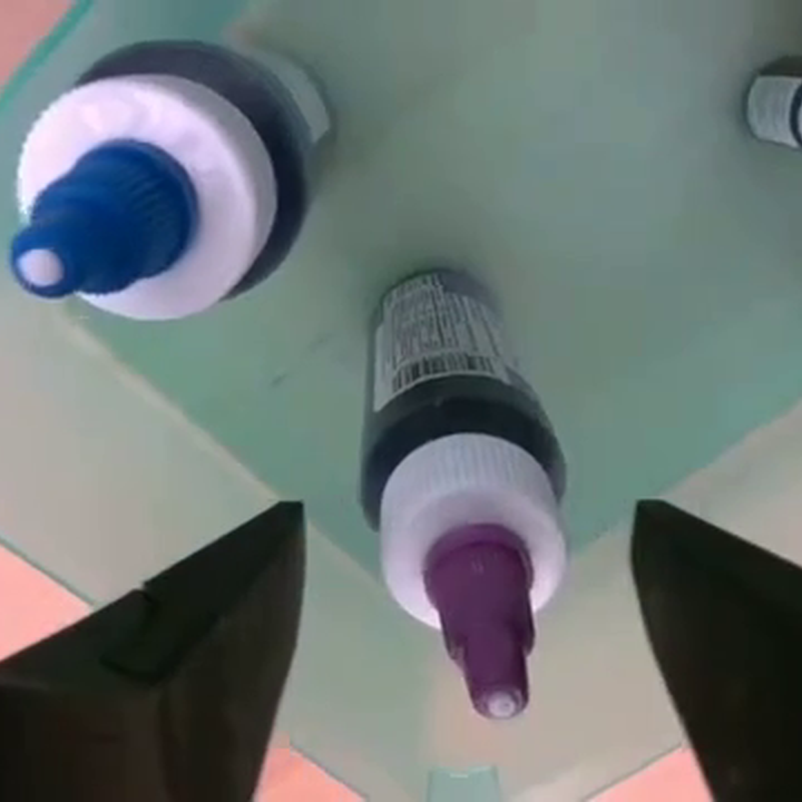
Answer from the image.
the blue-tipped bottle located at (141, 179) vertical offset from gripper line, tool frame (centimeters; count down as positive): -5.2
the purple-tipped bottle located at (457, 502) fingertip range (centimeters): 1.3
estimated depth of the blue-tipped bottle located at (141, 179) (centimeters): 7.2
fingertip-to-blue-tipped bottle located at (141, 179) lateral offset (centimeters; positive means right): -3.6
